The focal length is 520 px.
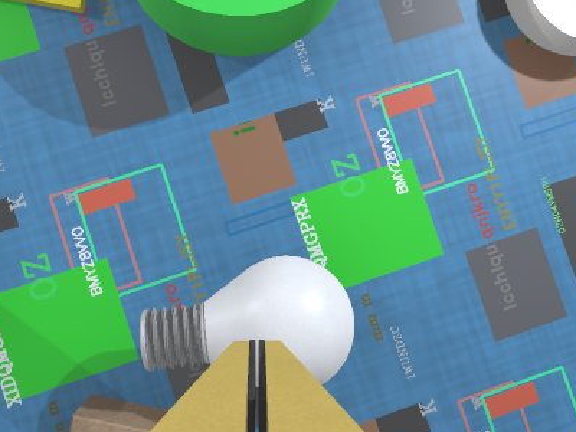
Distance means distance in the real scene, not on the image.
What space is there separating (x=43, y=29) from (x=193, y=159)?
0.095 m

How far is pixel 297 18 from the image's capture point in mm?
221

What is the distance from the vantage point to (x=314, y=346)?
0.196 m

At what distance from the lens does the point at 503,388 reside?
0.851 ft

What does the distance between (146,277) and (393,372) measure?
12.6cm

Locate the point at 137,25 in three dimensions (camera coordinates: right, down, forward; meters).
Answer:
(-0.073, -0.092, 0.246)

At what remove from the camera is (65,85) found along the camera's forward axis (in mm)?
242

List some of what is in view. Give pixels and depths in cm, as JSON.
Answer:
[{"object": "bulb", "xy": [257, 313], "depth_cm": 19.7}, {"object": "box", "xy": [108, 428], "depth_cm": 21.3}]

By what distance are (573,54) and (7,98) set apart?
27.7cm

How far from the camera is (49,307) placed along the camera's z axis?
0.239 metres

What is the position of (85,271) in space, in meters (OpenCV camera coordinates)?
(-0.095, 0.026, 0.241)

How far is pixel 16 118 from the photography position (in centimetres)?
24.0

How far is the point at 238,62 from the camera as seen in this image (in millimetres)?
251

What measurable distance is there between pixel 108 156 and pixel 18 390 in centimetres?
11.6

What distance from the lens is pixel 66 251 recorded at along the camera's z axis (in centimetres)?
24.1
